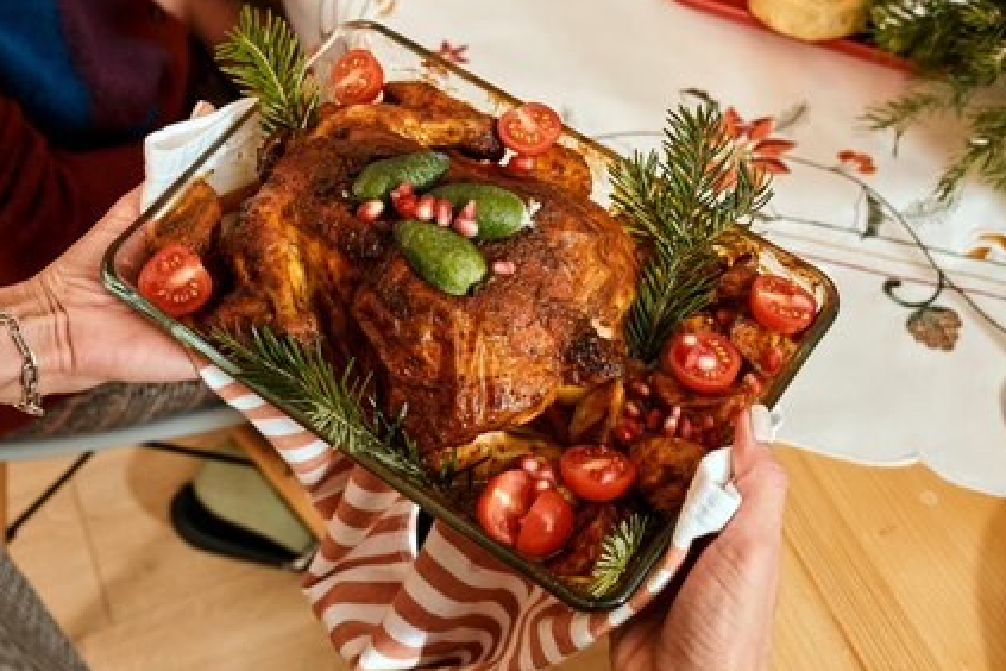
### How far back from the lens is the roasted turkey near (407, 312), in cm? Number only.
79.1

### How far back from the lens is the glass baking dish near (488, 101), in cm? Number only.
90.7

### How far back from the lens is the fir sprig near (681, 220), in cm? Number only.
83.5

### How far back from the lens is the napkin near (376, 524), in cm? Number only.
89.2

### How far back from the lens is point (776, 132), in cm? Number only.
101.7

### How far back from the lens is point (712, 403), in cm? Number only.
79.7

